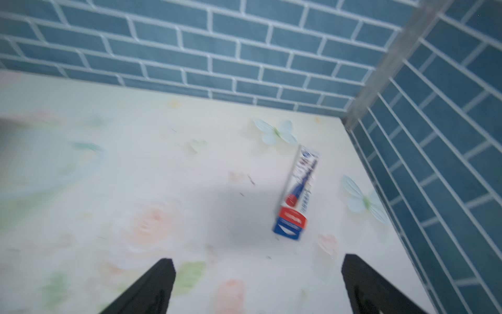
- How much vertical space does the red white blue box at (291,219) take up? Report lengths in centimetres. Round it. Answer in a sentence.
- I'd say 2cm.
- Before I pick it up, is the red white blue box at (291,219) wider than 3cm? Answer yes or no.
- Yes
